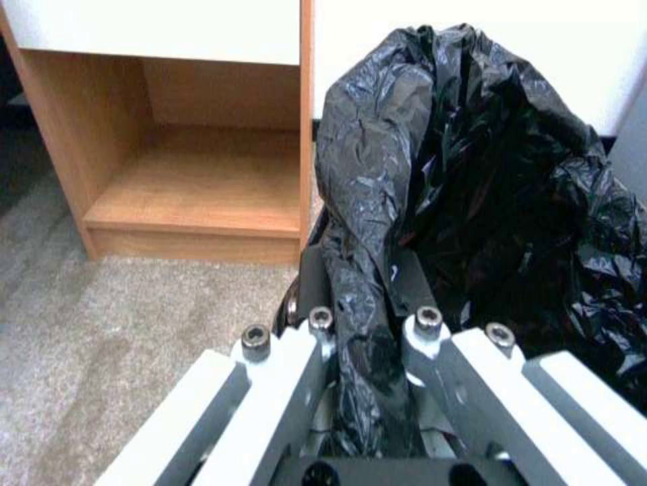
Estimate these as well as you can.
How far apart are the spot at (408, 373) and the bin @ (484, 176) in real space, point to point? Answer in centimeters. 10.8 cm
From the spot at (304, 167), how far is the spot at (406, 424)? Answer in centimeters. 44.5 cm
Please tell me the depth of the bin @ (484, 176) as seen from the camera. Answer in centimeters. 16.9 cm
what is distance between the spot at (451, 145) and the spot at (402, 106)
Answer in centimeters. 3.8 cm
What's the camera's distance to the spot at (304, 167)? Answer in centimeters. 51.3 cm
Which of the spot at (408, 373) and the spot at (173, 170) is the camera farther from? The spot at (173, 170)
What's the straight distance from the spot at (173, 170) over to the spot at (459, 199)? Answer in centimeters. 61.6 cm
